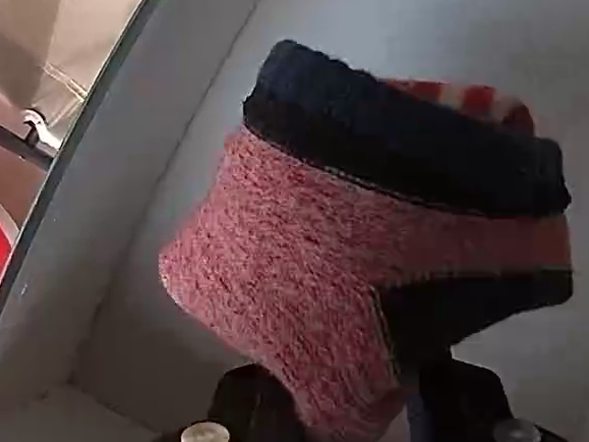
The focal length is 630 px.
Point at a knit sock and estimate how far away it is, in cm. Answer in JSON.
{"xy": [367, 226], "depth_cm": 8.0}
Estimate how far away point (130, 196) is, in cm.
21.2
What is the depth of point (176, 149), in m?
0.242
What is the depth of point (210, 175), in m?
0.243
